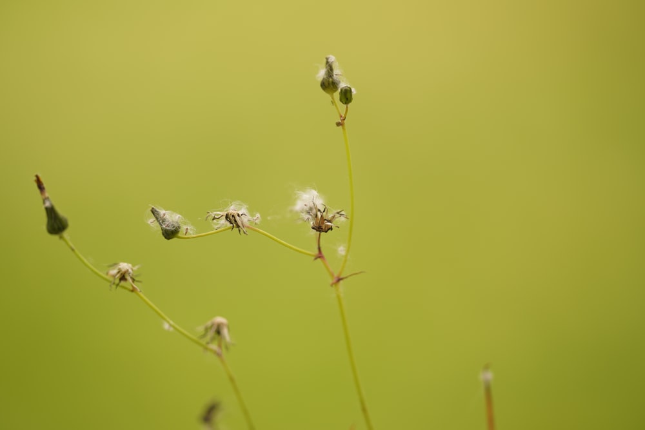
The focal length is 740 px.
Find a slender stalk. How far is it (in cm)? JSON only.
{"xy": [351, 193], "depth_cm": 19.7}
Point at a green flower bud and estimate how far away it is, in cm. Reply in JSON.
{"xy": [51, 212], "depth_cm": 19.1}
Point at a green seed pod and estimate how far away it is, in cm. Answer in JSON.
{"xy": [329, 77], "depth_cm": 21.8}
